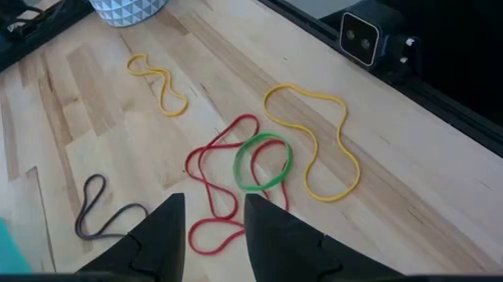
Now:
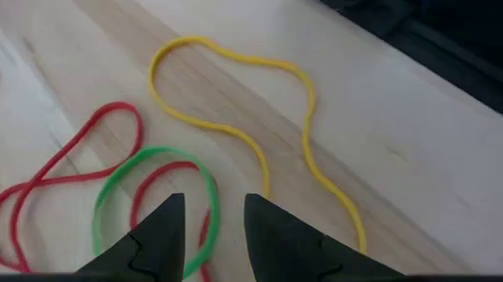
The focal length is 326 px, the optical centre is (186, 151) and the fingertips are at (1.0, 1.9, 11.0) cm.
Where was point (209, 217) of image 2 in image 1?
[287, 162]
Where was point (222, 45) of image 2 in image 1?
[301, 88]
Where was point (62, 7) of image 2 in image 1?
[220, 69]
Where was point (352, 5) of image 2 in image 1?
[372, 68]
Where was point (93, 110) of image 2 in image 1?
[235, 117]
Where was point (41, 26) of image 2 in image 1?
[210, 78]
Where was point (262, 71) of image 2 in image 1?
[320, 101]
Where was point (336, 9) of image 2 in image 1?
[366, 70]
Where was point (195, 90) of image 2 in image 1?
[286, 109]
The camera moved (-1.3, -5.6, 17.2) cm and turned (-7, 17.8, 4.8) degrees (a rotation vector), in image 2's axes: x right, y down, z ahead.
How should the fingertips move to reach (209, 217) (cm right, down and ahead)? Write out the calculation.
Match in image 1: (287, 162)
Lens distortion: small
Corrected for the turn = (287, 162) rotated by (7, -17.8, -4.8) degrees = (182, 118)
Disparity in y = 118 - 217 = -99 px
Pixels from centre = 118 - 151 = -33 px
Depth = (focal length * move down - pixels from centre * move ahead) / disparity = (326 * (-5.6) - (-33) * 17.2) / (-99) = (-1825.6 - (-567.6)) / (-99) = -1258 / (-99) = 12.7 cm
Right of the camera = (x - centre x) * depth / focal length = (209 - 186) * 12.7 / 326 = 0.9 cm
Down from the camera = (y - centre y) * depth / focal length = (217 - 151) * 12.7 / 326 = 2.6 cm
Offset = (right, down, depth) - fingertips = (0.9, 2.6, 12.7) - (1.0, 1.9, 11.0) = (-0.1, 0.7, 1.7) cm
Between the fingers? maybe
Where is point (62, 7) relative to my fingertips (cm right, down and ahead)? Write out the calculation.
Match in image 1: (220, 69)
Lens distortion: small
Corrected for the turn = (220, 69) rotated by (7, -17.8, -4.8) degrees = (108, 24)
Disparity in x = 108 - 62 = 46 px
Pixels from centre = 108 - 186 = -78 px
Depth = (focal length * move right - pixels from centre * move ahead) / disparity = (326 * (-1.3) - (-78) * 17.2) / 46 = (-423.8 - (-1341.6)) / 46 = 917.8 / 46 = 20.0 cm
Right of the camera = (x - centre x) * depth / focal length = (62 - 186) * 20.0 / 326 = -7.6 cm
Down from the camera = (y - centre y) * depth / focal length = (7 - 151) * 20.0 / 326 = -8.8 cm
Offset = (right, down, depth) - fingertips = (-7.6, -8.8, 20.0) - (1.0, 1.9, 11.0) = (-8.6, -10.7, 9.0) cm
Between the fingers? no
